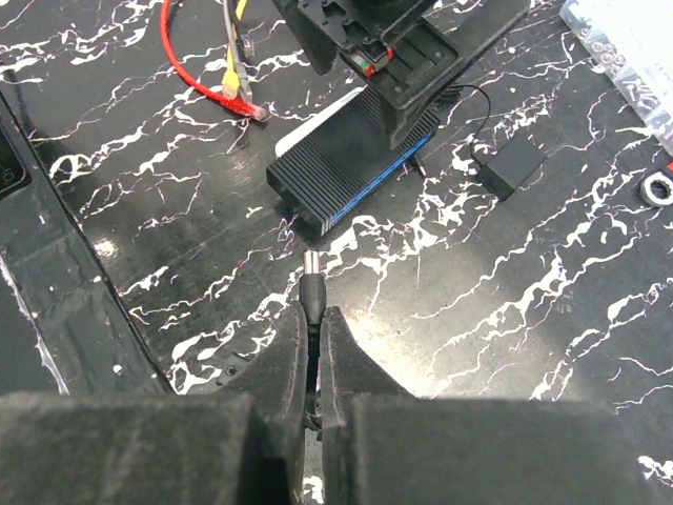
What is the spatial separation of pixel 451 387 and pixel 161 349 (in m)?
0.233

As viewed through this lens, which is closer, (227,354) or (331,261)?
(227,354)

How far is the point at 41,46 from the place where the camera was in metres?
0.439

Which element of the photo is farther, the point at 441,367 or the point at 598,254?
the point at 598,254

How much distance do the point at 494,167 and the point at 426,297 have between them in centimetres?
12.8

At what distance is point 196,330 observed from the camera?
365 millimetres

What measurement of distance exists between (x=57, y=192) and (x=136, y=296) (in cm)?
12.8

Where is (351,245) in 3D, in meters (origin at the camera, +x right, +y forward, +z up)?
(0.013, 0.396, 0.006)

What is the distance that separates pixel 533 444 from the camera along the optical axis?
1.26 inches

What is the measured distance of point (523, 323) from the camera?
0.384 m

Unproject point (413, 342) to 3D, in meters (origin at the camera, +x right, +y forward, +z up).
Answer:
(0.063, 0.373, -0.073)

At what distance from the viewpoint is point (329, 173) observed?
0.362 meters

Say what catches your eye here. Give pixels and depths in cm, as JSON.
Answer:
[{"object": "thin black lead", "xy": [311, 289], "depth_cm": 13.9}, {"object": "switch", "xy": [346, 156], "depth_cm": 36.8}]

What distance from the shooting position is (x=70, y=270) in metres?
0.375

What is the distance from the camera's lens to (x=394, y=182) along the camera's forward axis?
1.367 feet

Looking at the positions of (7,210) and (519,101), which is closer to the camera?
(7,210)

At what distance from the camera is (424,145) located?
1.322 ft

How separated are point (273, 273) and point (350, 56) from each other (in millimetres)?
186
